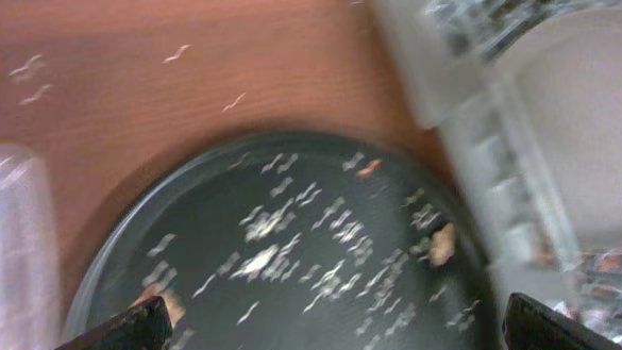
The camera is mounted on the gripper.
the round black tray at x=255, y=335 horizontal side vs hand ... left
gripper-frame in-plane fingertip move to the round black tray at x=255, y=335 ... 0.07m to the left; 0.16m down
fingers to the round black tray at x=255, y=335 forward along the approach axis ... 0.14m
